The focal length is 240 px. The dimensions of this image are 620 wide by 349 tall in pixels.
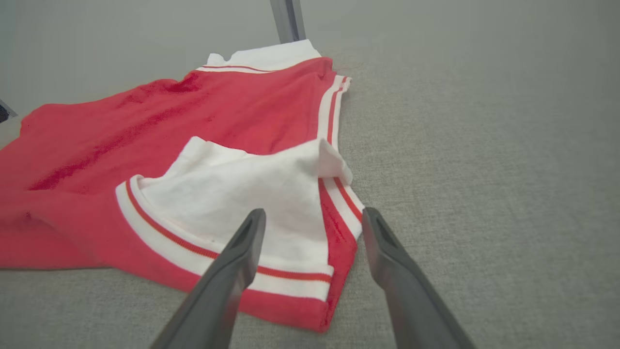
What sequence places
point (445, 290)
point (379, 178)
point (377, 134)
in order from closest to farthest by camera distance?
point (445, 290) < point (379, 178) < point (377, 134)

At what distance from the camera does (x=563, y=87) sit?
7.24 inches

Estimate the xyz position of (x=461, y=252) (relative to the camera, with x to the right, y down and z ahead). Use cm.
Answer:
(7.6, 3.0, 11.8)

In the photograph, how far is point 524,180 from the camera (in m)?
0.137

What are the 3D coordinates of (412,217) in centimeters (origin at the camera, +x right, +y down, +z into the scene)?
(5.7, 1.3, 13.2)

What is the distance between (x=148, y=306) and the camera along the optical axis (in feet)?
0.420

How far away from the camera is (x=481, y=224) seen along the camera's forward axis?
0.125 metres

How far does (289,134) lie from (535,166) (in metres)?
0.162

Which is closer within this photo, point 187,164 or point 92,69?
point 187,164

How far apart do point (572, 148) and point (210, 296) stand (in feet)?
0.719

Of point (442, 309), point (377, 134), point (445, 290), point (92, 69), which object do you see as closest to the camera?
point (442, 309)

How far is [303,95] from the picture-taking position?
207mm

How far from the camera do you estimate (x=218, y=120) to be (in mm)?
207

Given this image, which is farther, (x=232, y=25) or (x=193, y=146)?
(x=232, y=25)

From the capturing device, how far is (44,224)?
16.1 centimetres

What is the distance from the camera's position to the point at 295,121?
19.3 centimetres

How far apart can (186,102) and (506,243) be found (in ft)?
0.921

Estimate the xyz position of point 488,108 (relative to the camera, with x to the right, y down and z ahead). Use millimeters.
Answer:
(136, -65, 178)

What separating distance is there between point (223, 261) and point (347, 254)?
0.217 feet

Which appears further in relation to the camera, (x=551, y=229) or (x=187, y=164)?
(x=187, y=164)

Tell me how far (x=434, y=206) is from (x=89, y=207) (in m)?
0.216

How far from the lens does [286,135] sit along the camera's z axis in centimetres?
18.5

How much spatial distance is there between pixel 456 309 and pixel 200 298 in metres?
0.106
